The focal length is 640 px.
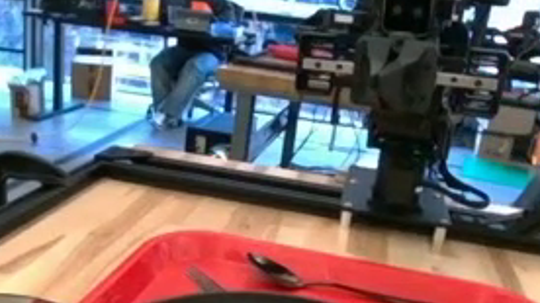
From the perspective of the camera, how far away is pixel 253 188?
0.78 metres

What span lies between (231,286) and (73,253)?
0.15 meters

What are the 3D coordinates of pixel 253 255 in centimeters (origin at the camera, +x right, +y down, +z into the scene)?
(-1.6, 9.3, 56.3)

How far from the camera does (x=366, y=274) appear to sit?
0.57 metres

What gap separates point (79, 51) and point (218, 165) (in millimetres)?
4162

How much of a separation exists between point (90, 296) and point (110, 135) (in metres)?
3.67

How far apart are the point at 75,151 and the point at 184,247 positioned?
316.2 centimetres

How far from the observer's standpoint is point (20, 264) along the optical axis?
0.52 meters

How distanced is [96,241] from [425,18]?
364 mm

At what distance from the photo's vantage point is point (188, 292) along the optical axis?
521 millimetres

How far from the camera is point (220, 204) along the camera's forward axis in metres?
0.75

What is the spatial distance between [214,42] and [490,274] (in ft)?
10.97

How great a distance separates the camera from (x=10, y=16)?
4.70m

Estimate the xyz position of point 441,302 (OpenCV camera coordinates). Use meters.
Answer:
(0.150, 0.134, 0.562)

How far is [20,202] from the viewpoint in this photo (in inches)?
24.67

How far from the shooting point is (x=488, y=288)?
1.842 feet

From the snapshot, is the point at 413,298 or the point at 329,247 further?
the point at 329,247

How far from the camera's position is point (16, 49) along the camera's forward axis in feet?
15.55

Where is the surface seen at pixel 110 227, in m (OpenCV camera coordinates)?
(-0.164, 0.078, 0.635)
